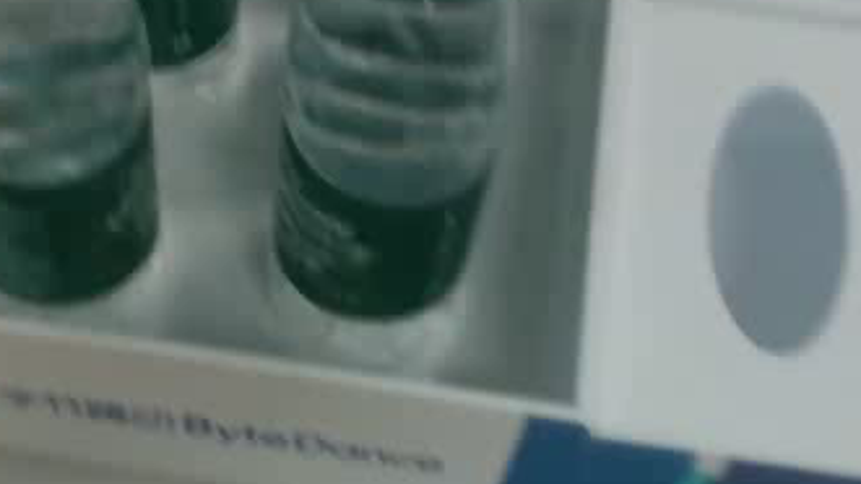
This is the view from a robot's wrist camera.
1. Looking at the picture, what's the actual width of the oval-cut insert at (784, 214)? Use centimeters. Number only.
3.8
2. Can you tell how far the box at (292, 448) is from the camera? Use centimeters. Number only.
44.5
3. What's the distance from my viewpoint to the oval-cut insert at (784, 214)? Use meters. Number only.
0.440
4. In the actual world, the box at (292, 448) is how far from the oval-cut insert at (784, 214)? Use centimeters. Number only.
15.2
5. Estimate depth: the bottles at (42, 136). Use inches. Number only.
15.2
